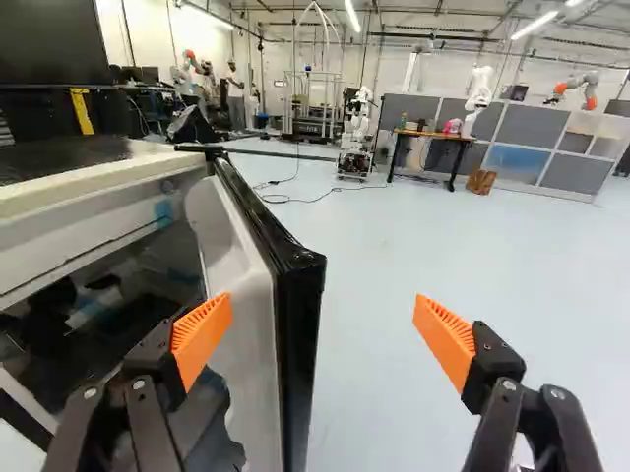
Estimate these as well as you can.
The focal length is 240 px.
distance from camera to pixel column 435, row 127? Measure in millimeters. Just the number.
3445
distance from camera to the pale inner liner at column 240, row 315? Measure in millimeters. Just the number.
183
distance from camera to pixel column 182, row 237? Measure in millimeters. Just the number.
645
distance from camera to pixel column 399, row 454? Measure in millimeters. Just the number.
727
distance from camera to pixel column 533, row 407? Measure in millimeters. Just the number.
99
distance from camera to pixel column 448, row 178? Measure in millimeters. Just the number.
3776
